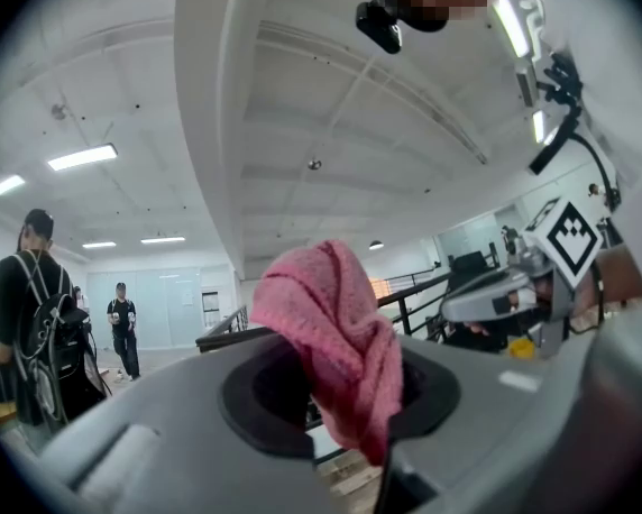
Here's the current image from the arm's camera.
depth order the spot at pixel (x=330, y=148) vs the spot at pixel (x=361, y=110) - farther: The spot at pixel (x=330, y=148)
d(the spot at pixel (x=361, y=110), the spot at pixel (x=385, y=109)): 40 centimetres
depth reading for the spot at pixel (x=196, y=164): 95 centimetres
